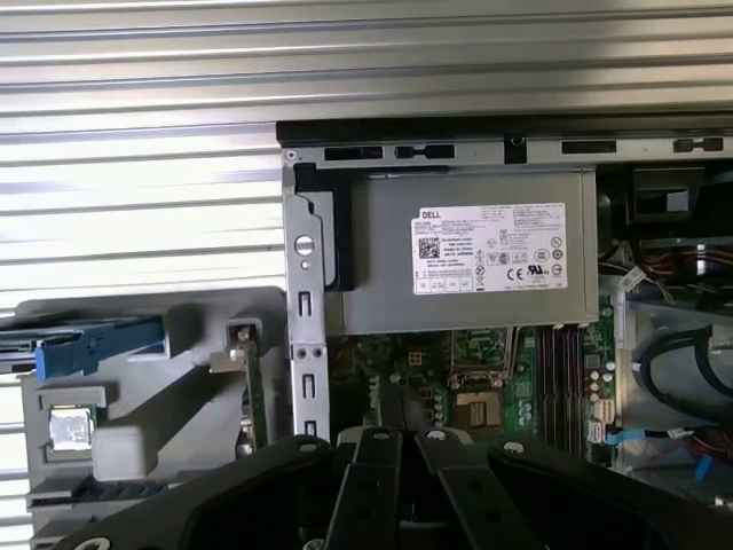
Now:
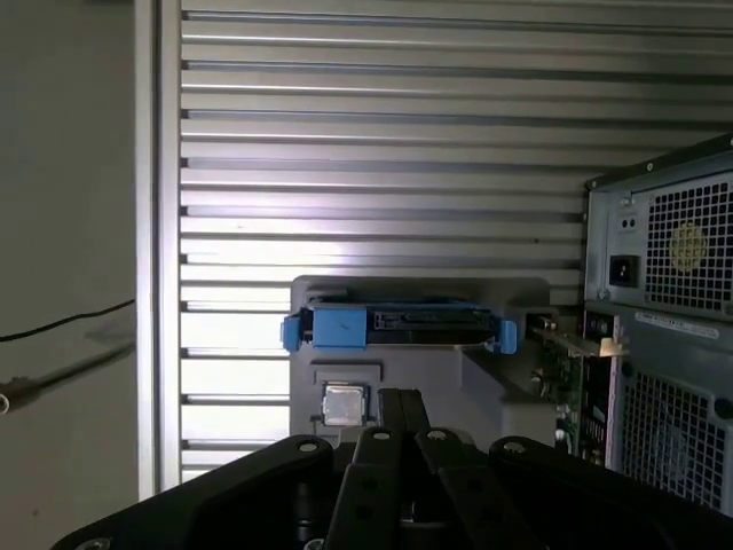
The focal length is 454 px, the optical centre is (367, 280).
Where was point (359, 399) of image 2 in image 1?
[85, 421]
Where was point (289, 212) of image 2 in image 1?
[8, 237]
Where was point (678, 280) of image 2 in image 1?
hidden
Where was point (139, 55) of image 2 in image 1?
out of view
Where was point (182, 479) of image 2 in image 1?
out of view
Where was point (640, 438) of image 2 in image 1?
hidden
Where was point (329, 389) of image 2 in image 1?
[53, 413]
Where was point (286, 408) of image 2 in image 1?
[22, 435]
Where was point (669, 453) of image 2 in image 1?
hidden
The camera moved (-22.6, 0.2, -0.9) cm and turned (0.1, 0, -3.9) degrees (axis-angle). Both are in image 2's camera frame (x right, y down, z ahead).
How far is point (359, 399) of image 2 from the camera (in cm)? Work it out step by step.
Same point in image 1: (85, 421)
Lens distortion: small
With the camera's turn undone = (85, 421) rotated by (-0.1, 0, 3.9) degrees = (76, 402)
Disparity in x = 76 - 359 = -283 px
Pixels from centre = 76 - 367 = -291 px
Depth = (focal length * move right - pixels from centre * move ahead) / disparity = (454 * (-22.6) - (-291) * (-0.9)) / (-283) = (-10260.4 - 261.9) / (-283) = -10522.3 / (-283) = 37.2 cm
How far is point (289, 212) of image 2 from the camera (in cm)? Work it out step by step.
Same point in image 1: (8, 237)
Lens distortion: small
With the camera's turn undone = (8, 237) rotated by (-0.1, 0, 3.9) degrees = (12, 213)
Disparity in x = 12 - 289 = -277 px
Pixels from centre = 12 - 367 = -355 px
Depth = (focal length * move right - pixels from centre * move ahead) / disparity = (454 * (-22.6) - (-355) * (-0.9)) / (-277) = (-10260.4 - 319.5) / (-277) = -10579.9 / (-277) = 38.2 cm
